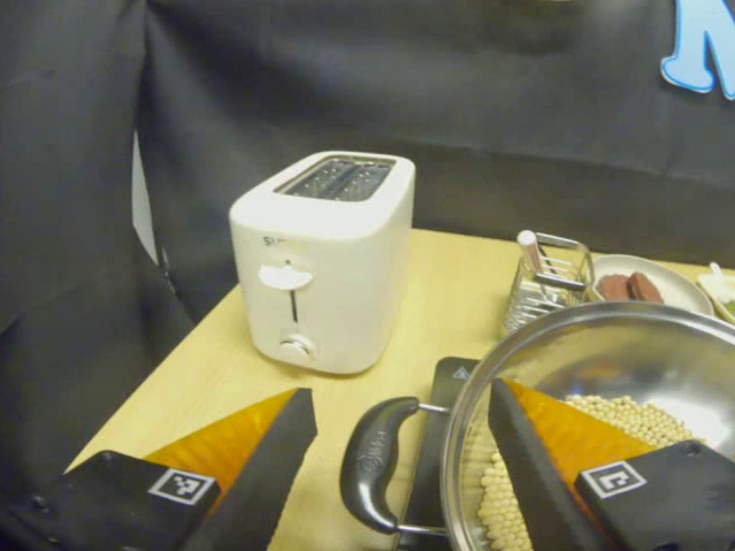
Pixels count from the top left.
(1) What's the depth of the white toaster near (323, 261) in this frame? (Unit: cm)
Solution: ~27.8 centimeters
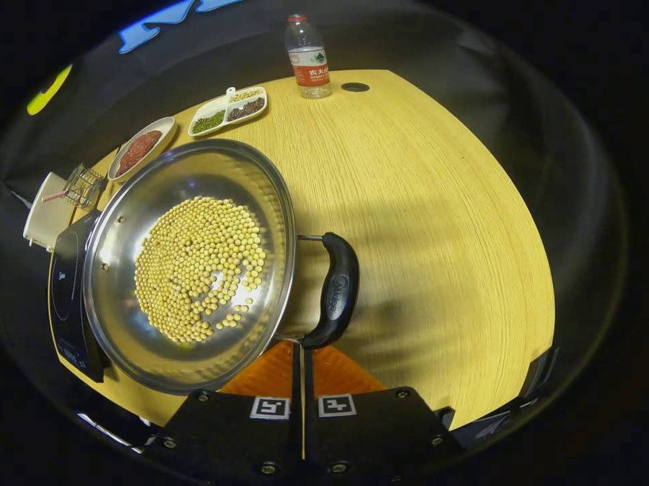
(2) What's the depth of the spot at pixel (437, 212) in this frame? (Unit: cm)
Solution: ~20.7 centimeters
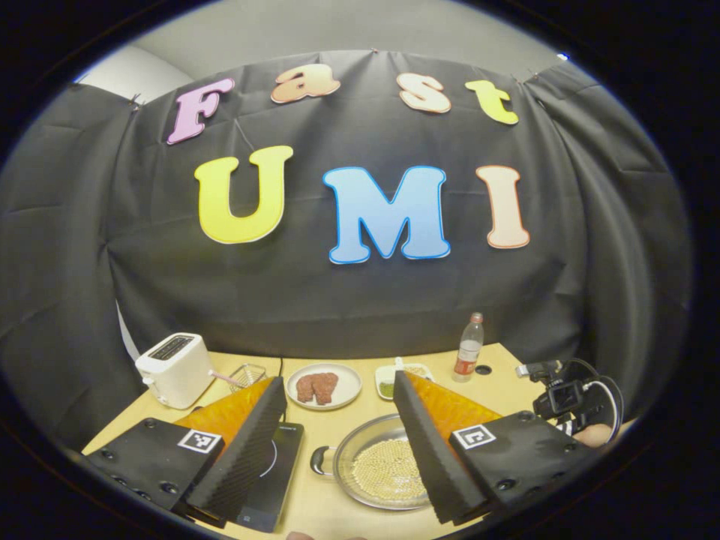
(3) What's the depth of the pot near (352, 449) in this frame? (Unit: cm)
Solution: ~35.3 centimeters
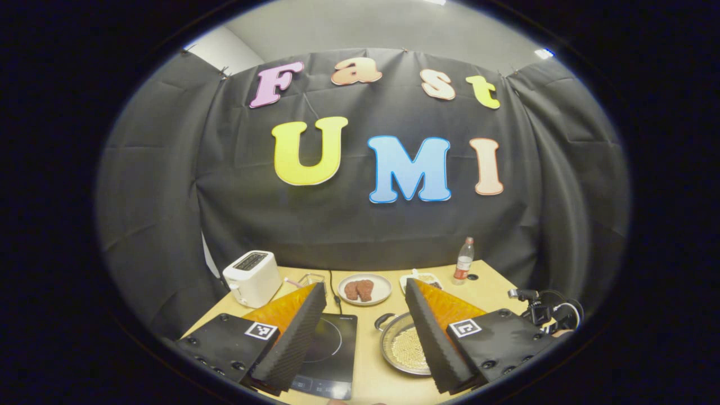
(4) What's the depth of the white toaster near (253, 277) in this frame? (Unit: cm)
Solution: ~50.7 centimeters
